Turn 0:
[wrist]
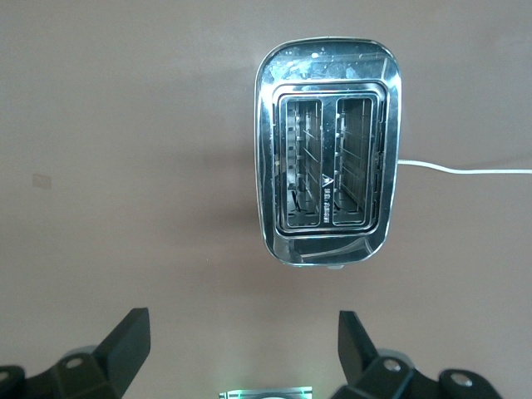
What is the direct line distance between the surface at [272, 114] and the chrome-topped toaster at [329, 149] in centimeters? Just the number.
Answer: 7.1
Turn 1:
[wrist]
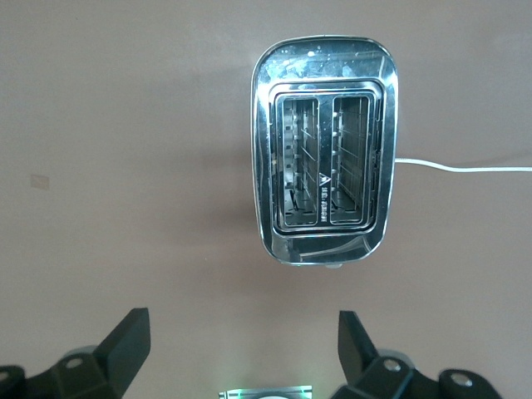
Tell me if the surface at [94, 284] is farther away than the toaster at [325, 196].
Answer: yes
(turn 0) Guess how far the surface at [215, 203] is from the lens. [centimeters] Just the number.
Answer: 54.7
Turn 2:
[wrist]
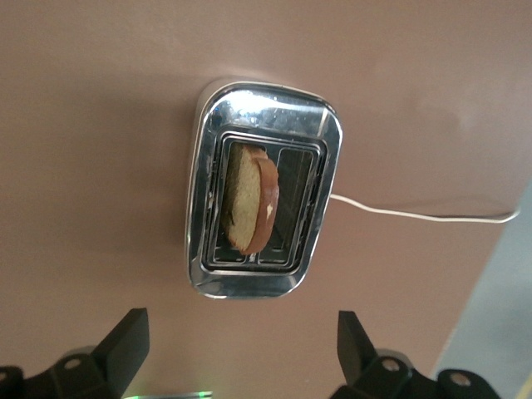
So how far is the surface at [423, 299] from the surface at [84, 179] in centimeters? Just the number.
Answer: 72.9
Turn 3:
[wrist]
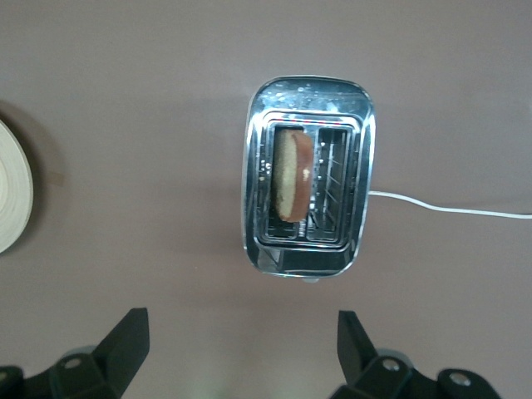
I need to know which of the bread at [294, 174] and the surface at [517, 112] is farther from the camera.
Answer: surface at [517, 112]
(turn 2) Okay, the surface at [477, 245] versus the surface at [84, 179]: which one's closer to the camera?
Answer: surface at [84, 179]
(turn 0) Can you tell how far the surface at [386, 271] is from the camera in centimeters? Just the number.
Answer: 59.7
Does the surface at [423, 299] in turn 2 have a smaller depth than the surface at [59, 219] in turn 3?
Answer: no
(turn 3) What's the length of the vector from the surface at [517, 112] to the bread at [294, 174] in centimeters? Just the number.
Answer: 46.2
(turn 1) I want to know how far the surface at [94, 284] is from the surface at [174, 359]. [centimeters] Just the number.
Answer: 21.7
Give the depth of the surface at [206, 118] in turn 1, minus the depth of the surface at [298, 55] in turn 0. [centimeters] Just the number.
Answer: 18.9
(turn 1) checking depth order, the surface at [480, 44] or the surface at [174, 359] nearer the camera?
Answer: surface at [480, 44]
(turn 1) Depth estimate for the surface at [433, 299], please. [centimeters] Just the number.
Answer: 62.0
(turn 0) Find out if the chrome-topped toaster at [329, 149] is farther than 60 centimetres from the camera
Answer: no
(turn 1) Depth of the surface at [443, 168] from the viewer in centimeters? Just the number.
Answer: 54.2
